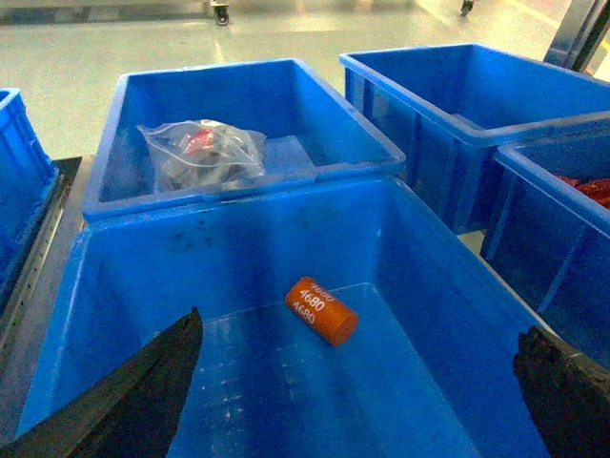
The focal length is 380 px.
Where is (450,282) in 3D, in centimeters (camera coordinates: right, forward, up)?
(12.1, 33.6, -3.9)

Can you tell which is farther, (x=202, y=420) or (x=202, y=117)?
(x=202, y=117)

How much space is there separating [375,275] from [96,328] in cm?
31.1

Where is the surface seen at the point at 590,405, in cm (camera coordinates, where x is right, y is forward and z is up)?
(5.4, 7.4, -3.3)

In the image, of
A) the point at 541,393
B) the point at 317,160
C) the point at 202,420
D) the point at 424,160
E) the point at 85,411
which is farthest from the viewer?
the point at 317,160

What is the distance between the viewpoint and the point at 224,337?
0.44 m

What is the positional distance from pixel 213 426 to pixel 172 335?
324mm

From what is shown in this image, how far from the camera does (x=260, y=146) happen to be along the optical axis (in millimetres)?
759

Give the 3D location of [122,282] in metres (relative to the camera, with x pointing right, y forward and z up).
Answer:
(-0.188, 0.377, -0.044)

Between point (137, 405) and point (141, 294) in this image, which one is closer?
point (137, 405)

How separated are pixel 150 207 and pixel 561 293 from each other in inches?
17.74

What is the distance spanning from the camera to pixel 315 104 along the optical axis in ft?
2.25

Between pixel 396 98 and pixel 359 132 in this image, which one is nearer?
pixel 359 132

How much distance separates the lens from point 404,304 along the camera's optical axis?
1.412 ft

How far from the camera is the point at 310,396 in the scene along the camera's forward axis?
0.39 m

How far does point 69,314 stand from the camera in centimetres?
26.9

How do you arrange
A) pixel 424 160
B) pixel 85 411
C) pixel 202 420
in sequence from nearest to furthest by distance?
pixel 85 411, pixel 202 420, pixel 424 160

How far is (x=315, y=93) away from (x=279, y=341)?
0.45 m

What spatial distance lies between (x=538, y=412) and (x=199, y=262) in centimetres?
35.4

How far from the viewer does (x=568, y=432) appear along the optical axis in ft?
0.26

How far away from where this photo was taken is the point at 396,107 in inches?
25.11

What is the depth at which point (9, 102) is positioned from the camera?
24.06 inches

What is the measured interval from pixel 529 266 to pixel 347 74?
526 mm
